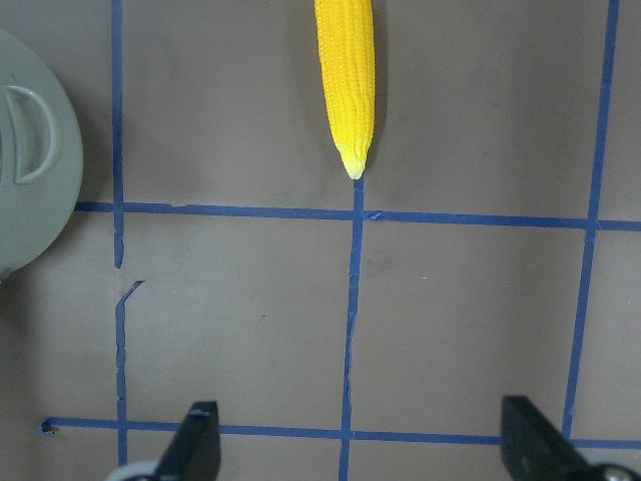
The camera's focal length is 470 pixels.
Q1. How far do the fingertips need to slide left or right to match up with the lid? Reply in plain English.
A1. From here, 234 millimeters to the left.

Q2. What vertical offset, in the gripper frame, lies between the lid and the gripper's approach axis? Reply in plain English.
A2. Should be 112 millimeters up.

Q3. Distance of the corn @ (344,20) from the gripper fingertips? Reply in plain English.
A3. Looks like 348 millimeters.

Q4. How far does the TCP still need to travel forward to reach the level of the lid? Reply in plain English.
A4. I'd say 212 millimeters.

